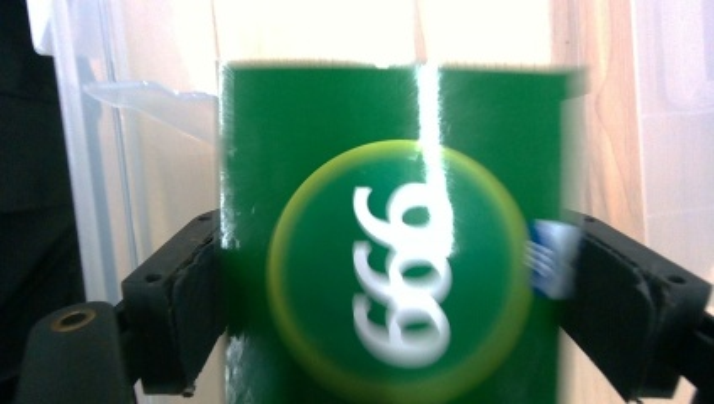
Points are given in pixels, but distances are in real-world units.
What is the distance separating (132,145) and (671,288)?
0.184 meters

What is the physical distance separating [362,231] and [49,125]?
0.194 meters

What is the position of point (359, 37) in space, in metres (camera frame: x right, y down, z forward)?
(0.001, -0.077, 0.171)

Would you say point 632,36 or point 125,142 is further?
point 632,36

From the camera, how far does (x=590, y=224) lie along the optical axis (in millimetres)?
81

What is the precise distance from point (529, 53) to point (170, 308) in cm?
19.0

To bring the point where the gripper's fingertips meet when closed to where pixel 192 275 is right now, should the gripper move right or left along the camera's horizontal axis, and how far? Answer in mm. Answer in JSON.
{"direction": "left", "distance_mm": 40}

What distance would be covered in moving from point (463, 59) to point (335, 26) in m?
0.063

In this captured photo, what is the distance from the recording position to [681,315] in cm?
6.3

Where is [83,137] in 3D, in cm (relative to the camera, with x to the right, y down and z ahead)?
(-11.7, -2.8, 15.6)

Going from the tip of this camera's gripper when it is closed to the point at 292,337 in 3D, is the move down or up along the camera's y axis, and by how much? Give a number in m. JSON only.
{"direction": "down", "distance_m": 0.021}

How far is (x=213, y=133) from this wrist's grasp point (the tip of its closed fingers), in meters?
0.096

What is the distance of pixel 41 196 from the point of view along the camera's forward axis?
0.596ft

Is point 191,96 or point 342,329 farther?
point 191,96

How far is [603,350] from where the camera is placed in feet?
0.243

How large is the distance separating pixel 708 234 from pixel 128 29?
0.302 metres

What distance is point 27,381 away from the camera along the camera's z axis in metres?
0.049

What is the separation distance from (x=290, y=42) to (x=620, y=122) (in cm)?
16.9

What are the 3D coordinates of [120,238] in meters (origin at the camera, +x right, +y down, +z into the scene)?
(-0.103, 0.016, 0.159)

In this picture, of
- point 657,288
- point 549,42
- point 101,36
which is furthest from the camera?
point 549,42

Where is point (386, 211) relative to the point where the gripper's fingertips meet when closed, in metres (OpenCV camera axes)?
(-0.003, -0.005, -0.042)

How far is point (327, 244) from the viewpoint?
71 millimetres

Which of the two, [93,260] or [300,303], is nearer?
[300,303]

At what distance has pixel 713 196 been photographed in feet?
0.633

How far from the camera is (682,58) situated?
18.8 centimetres

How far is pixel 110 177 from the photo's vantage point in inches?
6.20

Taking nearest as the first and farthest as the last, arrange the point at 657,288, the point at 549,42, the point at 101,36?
1. the point at 657,288
2. the point at 101,36
3. the point at 549,42
